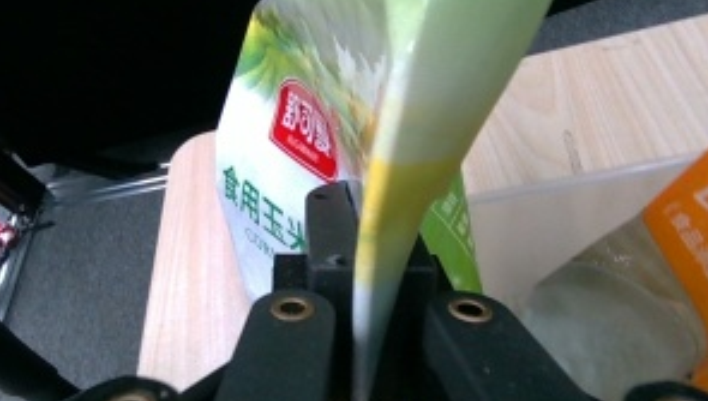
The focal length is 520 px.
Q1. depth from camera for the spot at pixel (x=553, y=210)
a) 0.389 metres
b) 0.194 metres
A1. b)

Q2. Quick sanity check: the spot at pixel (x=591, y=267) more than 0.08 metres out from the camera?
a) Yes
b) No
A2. a)

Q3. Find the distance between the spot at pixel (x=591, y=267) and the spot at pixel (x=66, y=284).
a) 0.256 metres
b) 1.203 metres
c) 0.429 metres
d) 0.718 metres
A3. b)

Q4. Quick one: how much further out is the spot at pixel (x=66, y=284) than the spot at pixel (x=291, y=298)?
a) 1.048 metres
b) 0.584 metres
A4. a)

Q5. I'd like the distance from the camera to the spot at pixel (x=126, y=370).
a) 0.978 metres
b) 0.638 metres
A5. a)

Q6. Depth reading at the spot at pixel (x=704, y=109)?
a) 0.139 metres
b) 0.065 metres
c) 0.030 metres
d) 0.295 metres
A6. d)

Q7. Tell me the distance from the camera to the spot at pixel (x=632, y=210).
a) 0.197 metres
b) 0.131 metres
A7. a)

